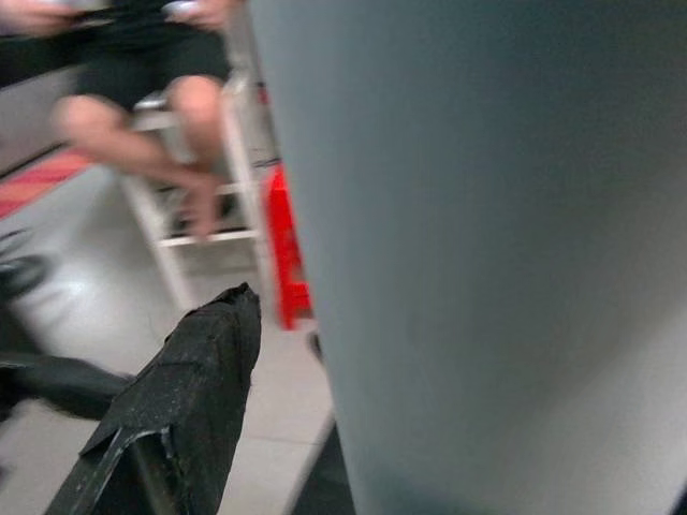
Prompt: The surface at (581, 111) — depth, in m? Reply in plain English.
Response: The surface at (581, 111) sits 0.027 meters from the camera.

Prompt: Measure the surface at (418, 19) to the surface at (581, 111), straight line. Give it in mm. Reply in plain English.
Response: The straight-line distance between the surface at (418, 19) and the surface at (581, 111) is 12 millimeters.

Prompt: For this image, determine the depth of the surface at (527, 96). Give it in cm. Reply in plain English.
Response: Along the camera's viewing axis, the surface at (527, 96) is 2.6 centimeters out.

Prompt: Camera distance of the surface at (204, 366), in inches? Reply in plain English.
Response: Relative to the camera, the surface at (204, 366) sits at a depth of 2.8 inches.

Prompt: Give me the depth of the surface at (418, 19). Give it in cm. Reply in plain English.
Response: The depth of the surface at (418, 19) is 2.6 centimeters.

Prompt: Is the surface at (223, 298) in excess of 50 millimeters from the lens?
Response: yes

